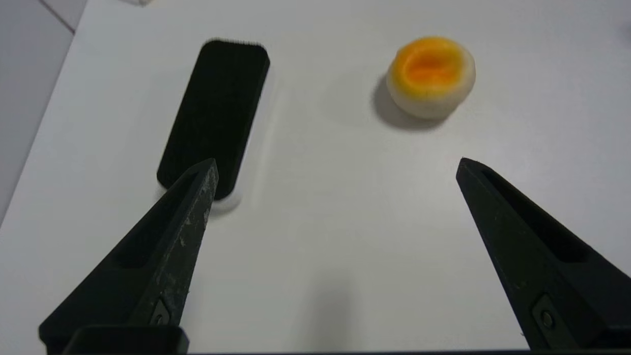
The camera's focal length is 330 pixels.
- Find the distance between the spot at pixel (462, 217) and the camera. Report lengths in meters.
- 0.236 m from the camera.
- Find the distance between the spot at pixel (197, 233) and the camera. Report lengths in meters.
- 0.099 m from the camera.
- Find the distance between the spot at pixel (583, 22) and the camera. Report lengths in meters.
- 0.279 m from the camera.
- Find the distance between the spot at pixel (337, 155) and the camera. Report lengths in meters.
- 0.254 m from the camera.
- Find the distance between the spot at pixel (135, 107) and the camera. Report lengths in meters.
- 0.275 m from the camera.
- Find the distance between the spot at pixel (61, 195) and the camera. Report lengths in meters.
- 0.255 m from the camera.
